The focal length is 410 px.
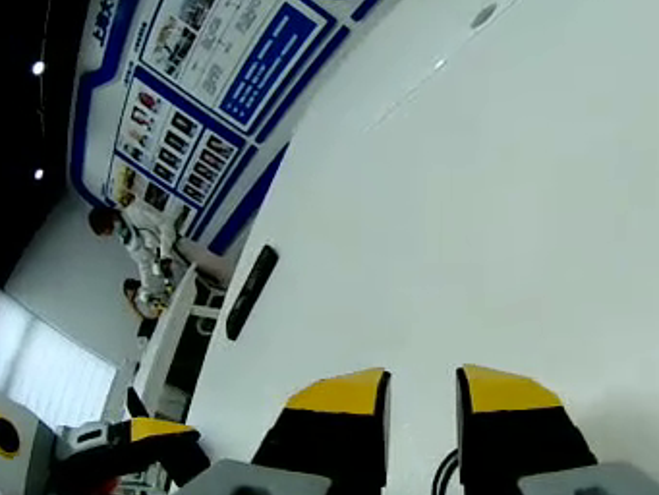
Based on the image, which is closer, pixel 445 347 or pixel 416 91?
pixel 445 347

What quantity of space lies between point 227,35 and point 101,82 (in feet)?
4.35

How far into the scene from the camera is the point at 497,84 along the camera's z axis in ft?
0.95

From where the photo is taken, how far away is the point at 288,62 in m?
2.33

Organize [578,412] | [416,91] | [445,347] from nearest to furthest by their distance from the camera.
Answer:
1. [578,412]
2. [445,347]
3. [416,91]

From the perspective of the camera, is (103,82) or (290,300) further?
(103,82)

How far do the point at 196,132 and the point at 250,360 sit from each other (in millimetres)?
2766

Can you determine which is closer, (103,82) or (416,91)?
(416,91)

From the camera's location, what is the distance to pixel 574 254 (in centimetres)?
15.8

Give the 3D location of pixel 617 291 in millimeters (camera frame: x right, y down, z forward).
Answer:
(110, 22, 131)

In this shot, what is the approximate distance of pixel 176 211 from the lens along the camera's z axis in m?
3.71

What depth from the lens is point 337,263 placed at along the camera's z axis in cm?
40.1

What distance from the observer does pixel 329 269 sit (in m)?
0.41

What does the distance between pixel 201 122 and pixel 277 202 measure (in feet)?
7.61

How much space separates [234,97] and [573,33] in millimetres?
2664

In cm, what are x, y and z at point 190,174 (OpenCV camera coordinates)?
(-119.3, -56.0, 329.3)

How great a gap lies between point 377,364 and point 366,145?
1.068ft

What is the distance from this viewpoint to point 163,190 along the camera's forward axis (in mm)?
3526

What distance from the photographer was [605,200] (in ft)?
0.50

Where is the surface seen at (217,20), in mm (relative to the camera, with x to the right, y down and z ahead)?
(-758, -1329, 2175)

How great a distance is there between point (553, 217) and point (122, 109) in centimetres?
345.3

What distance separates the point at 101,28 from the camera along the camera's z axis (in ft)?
7.79

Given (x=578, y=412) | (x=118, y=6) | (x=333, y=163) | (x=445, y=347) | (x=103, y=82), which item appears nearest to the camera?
(x=578, y=412)
